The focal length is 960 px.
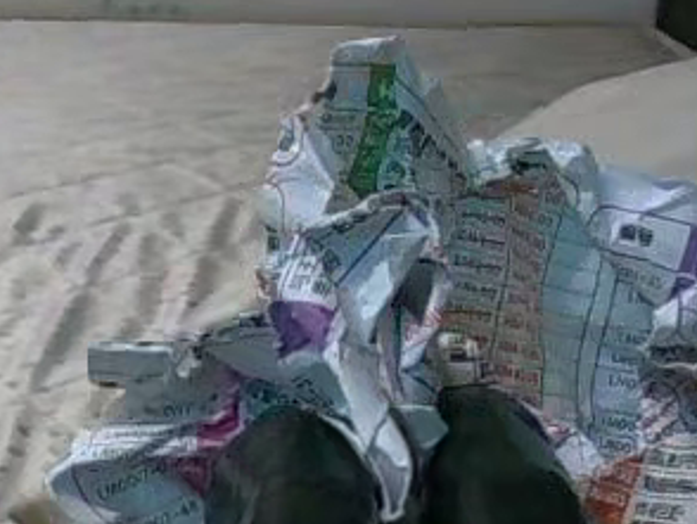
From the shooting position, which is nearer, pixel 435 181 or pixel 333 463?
pixel 333 463

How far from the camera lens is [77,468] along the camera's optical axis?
0.10 metres

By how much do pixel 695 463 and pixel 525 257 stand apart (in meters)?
0.03

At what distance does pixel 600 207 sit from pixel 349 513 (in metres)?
0.07

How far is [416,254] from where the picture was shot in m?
0.10

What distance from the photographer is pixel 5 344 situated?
22.07 inches

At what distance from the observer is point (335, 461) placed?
76mm

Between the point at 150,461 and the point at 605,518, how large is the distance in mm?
53

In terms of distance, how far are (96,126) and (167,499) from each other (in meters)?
0.91

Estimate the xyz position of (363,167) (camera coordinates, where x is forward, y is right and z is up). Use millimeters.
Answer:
(115, 2, 11)

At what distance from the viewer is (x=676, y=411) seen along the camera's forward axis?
0.385 ft

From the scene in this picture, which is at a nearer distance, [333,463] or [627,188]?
[333,463]

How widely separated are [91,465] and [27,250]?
625mm

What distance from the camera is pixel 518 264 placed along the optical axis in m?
0.12

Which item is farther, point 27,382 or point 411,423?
point 27,382

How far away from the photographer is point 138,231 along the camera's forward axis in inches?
28.65

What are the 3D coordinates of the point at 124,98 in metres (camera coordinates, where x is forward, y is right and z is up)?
(1.058, -0.241, 0.173)

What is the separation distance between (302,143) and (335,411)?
0.04 metres

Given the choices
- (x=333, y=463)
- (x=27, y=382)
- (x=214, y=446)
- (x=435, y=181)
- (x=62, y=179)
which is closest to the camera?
(x=333, y=463)

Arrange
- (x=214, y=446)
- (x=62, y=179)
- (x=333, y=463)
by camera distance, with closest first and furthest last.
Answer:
(x=333, y=463)
(x=214, y=446)
(x=62, y=179)

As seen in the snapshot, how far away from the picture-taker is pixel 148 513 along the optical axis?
0.10 meters

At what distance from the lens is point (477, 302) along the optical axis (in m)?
0.12

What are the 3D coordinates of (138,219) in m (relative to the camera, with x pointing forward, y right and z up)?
(0.747, -0.162, 0.031)
